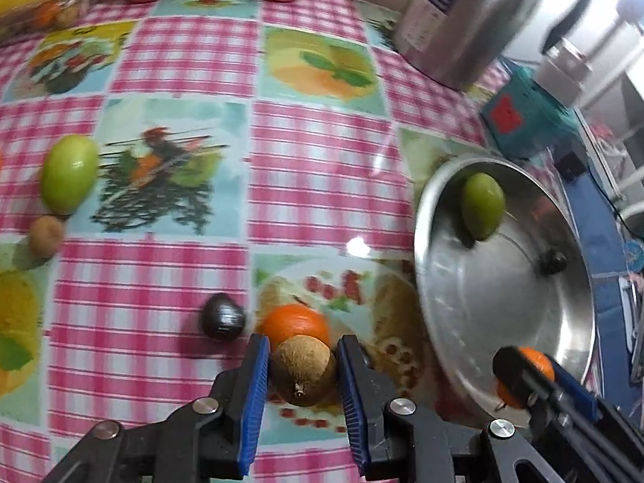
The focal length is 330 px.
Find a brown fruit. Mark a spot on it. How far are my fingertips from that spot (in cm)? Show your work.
Where the fingertips would meet: at (298, 342), depth ≈ 13.1 cm
Brown fruit: at (300, 364), depth ≈ 10.8 cm
Forward = object depth - fingertip depth = 10.8 - 13.1 = -2.3 cm
Right of the fingertips ≈ 0.1 cm
Down from the fingertips ≈ 0.2 cm
Distance = sqrt(forward^2 + right^2 + down^2) = sqrt((-2.3)^2 + 0.1^2 + 0.2^2) = 2.3 cm
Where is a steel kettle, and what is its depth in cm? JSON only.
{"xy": [481, 15], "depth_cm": 23.1}
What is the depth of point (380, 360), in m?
0.198
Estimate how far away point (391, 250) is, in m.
0.226
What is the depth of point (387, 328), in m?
0.207
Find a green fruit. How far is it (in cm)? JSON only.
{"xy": [483, 203], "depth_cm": 22.7}
